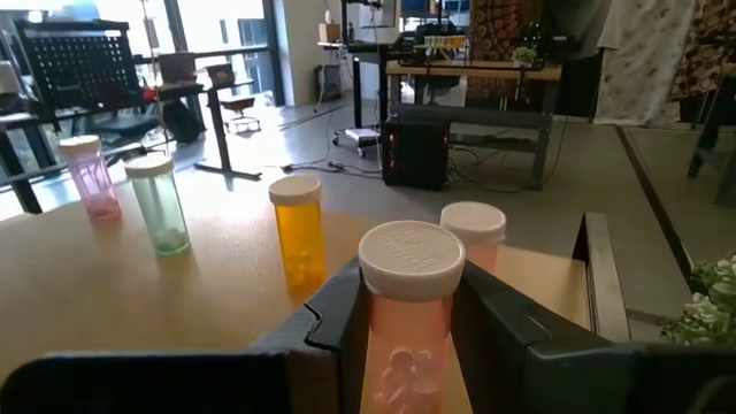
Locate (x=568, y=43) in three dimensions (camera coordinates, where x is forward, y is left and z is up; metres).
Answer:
(2.773, -1.444, 1.228)

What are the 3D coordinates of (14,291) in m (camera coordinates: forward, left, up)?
(0.214, 0.209, -0.049)

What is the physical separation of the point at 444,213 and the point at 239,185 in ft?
9.671

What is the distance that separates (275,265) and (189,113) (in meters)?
3.840

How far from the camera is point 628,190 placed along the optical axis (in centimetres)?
274.1

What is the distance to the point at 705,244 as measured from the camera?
6.841 ft

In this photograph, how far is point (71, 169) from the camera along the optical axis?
0.899ft

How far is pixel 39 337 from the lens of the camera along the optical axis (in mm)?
181

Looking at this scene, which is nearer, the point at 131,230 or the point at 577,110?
the point at 131,230

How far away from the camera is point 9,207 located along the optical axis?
2.560 meters

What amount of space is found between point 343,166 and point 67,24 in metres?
1.967

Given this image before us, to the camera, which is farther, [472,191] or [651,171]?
[651,171]

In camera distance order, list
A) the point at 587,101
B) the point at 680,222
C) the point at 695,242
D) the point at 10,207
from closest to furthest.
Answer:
1. the point at 695,242
2. the point at 680,222
3. the point at 10,207
4. the point at 587,101

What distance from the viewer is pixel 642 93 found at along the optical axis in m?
3.974

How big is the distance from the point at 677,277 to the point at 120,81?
303.1cm

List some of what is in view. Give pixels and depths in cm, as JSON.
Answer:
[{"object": "pink bottle", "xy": [89, 174], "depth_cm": 27.8}]

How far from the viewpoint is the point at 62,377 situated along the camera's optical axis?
35 mm

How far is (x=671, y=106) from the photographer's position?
3.928 m
